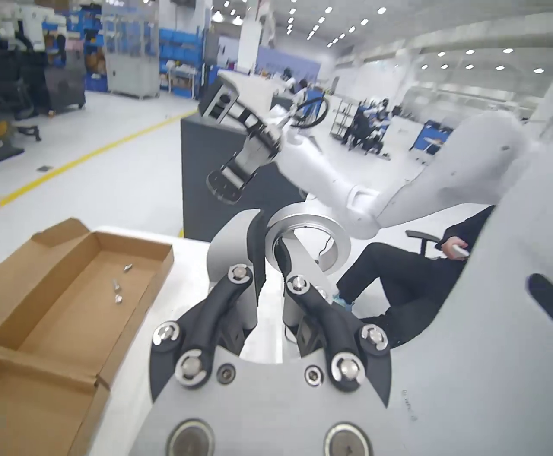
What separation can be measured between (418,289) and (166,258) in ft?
3.907

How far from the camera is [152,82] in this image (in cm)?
485.5

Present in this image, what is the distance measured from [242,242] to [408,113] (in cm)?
811.8

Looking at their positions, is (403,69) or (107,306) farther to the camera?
(403,69)

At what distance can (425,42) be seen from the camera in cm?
501.0

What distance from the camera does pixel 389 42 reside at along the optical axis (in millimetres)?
5575

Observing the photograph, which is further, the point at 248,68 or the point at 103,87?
the point at 248,68

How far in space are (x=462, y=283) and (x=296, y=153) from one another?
363 millimetres

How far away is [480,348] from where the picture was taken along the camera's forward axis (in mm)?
198

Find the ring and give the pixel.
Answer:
[307,242]

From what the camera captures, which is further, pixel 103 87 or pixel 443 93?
pixel 443 93

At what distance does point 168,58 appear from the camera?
4840 mm

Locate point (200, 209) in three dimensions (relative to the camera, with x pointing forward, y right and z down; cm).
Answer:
(131.9, -43.8, -13.7)

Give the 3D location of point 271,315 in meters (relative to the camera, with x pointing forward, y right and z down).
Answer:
(0.529, 0.007, 0.217)

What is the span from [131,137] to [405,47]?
7349 millimetres

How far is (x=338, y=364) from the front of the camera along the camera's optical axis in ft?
0.199

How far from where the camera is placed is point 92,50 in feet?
14.151

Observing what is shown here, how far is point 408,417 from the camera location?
257mm
